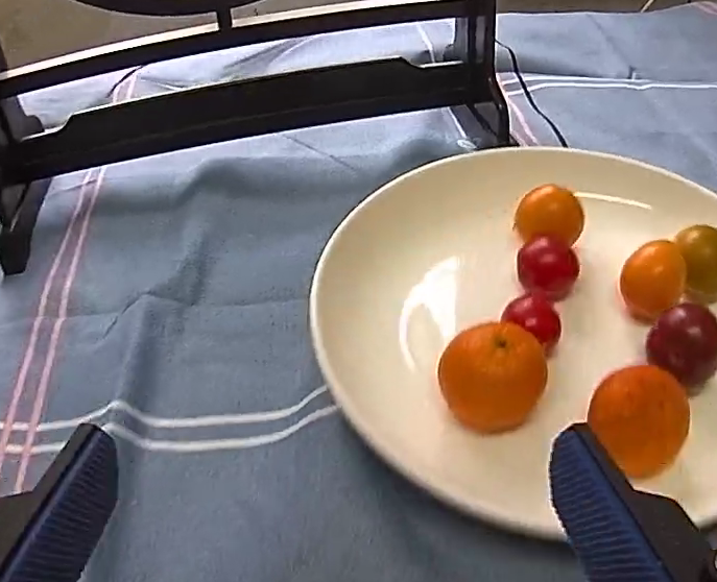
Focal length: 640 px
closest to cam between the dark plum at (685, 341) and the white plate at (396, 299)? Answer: The dark plum
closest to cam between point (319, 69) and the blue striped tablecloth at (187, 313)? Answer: The blue striped tablecloth at (187, 313)
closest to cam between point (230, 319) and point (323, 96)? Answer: Point (230, 319)
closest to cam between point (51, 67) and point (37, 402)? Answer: Point (37, 402)
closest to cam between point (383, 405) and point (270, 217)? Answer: Point (383, 405)
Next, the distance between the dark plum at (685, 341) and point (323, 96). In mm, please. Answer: 288 millimetres
